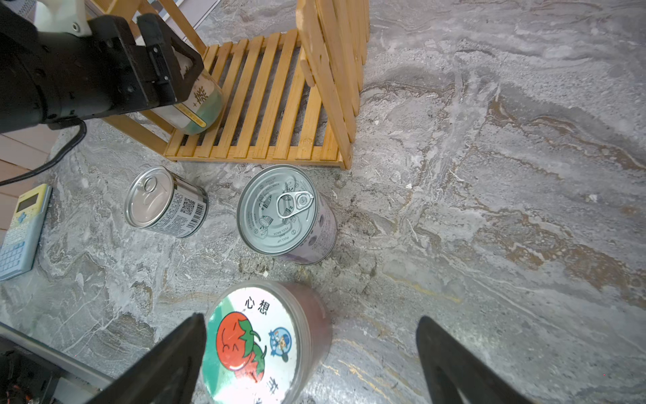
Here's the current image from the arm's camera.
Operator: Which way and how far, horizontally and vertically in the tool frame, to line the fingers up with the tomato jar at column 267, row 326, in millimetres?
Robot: 30 millimetres to the left; 56 millimetres down
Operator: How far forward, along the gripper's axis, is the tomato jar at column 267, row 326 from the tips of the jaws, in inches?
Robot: 1.6 inches
